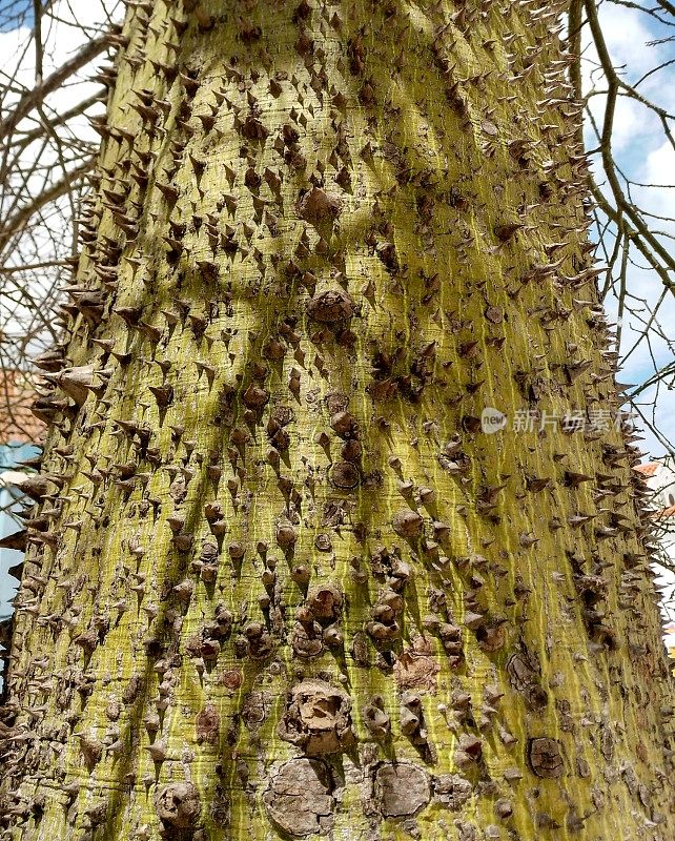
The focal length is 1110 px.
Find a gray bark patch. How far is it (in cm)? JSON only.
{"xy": [401, 788], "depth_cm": 102.0}
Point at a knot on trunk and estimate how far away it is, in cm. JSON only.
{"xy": [318, 718], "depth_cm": 102.6}
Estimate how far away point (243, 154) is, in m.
1.273
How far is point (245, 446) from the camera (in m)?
1.136
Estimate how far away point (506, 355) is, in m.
1.259
